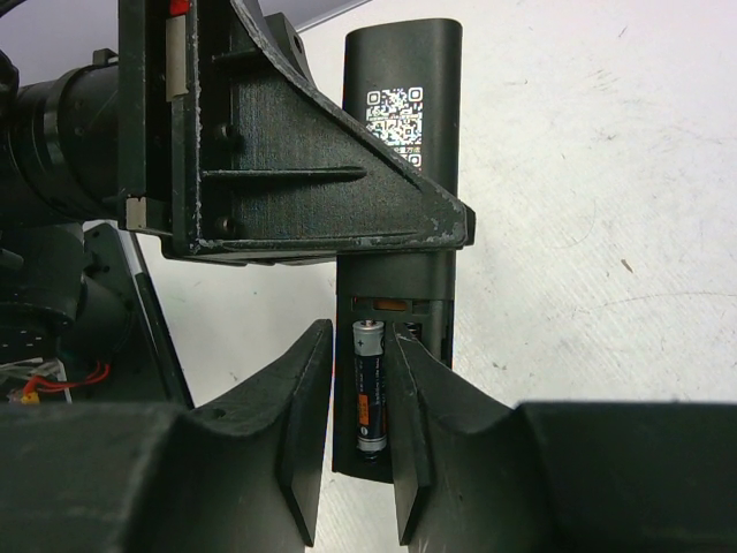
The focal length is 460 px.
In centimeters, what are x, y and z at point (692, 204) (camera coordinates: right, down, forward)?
(26.5, -5.7, 36.4)

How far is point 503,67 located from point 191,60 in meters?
0.388

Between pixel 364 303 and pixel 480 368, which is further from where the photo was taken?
pixel 480 368

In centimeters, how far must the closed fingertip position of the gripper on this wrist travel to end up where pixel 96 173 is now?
11.0

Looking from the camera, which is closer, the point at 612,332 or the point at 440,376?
the point at 440,376

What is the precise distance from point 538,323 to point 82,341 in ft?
1.105

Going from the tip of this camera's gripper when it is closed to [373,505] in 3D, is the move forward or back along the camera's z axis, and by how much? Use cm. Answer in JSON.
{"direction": "forward", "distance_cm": 15.5}

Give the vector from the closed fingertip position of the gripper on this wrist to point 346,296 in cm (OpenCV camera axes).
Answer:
(-0.4, -1.1, 0.2)

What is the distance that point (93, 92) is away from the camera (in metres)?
0.158

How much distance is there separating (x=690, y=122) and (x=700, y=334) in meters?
0.197

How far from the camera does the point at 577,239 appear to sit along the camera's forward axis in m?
0.363

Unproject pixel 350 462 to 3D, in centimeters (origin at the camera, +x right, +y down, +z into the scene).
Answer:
(-0.5, 6.3, 15.2)

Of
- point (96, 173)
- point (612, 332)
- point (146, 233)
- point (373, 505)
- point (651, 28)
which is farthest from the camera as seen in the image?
point (651, 28)

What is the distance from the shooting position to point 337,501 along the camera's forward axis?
12.10 inches

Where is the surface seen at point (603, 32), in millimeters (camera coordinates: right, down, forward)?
(238, -242, 449)

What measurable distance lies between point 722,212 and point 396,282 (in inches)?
13.87

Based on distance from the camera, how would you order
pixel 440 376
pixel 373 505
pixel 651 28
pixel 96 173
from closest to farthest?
pixel 440 376, pixel 96 173, pixel 373 505, pixel 651 28

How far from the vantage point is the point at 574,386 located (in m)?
0.319

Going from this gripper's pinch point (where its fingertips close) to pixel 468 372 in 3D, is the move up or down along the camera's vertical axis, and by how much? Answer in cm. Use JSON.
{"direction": "down", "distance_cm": 5.3}

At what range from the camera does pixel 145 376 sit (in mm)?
351

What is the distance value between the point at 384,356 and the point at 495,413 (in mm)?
71

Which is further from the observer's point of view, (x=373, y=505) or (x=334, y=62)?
(x=334, y=62)

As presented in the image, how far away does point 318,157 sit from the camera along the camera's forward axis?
0.473 ft

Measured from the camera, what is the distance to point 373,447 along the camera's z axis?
0.487 ft

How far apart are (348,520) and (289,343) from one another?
0.132 metres

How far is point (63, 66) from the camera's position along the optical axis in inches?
18.51

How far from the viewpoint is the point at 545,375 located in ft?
1.064
